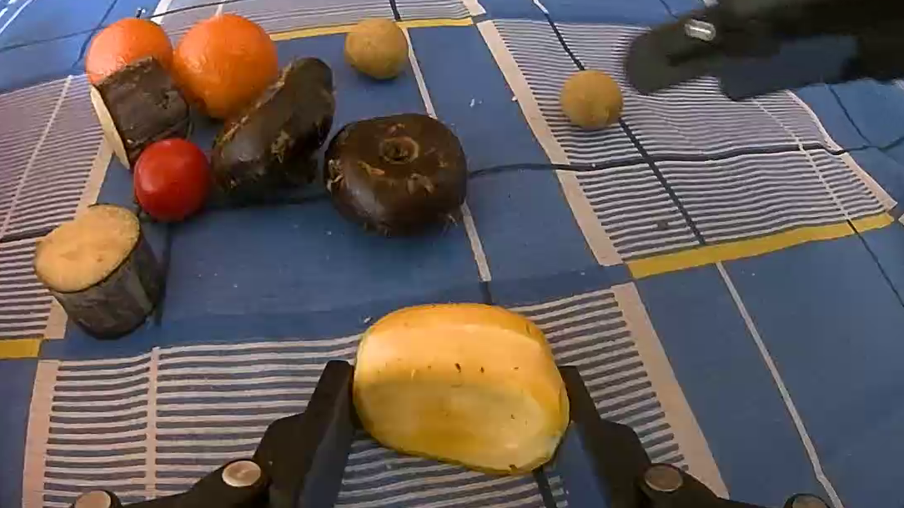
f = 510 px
Select the object that is smaller in real life: the yellow mango or the red tomato seen at (170, 178). Answer: the red tomato
Tell me whether the red tomato seen at (170, 178) is left or right of the yellow mango in the image. Answer: left
With respect to the picture, does the yellow mango head down or up to reach the red tomato seen at (170, 178)? Answer: up
